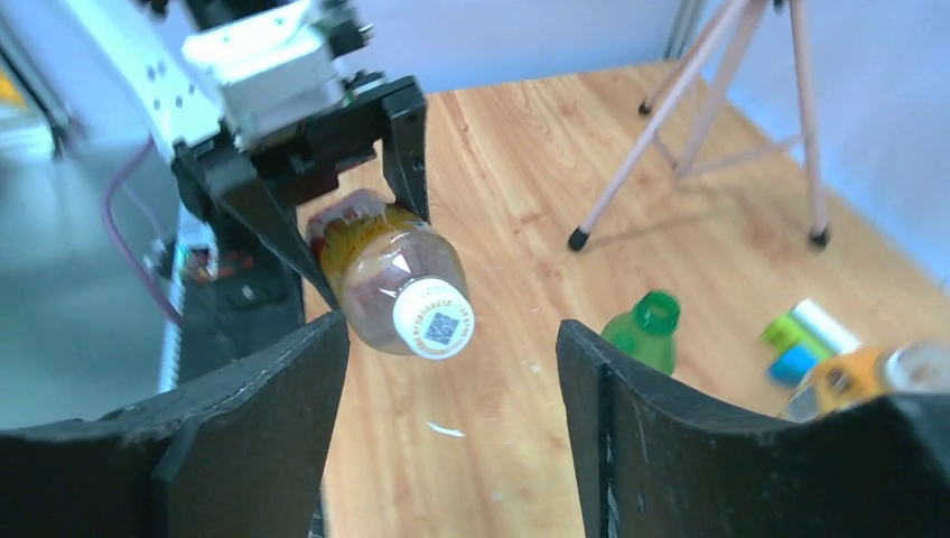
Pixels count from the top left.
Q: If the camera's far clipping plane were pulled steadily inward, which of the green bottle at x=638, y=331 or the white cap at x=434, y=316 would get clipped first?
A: the green bottle
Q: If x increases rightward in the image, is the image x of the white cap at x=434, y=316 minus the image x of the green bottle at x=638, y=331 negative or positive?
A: negative
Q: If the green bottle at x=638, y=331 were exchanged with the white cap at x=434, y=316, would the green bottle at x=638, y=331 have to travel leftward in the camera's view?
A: yes
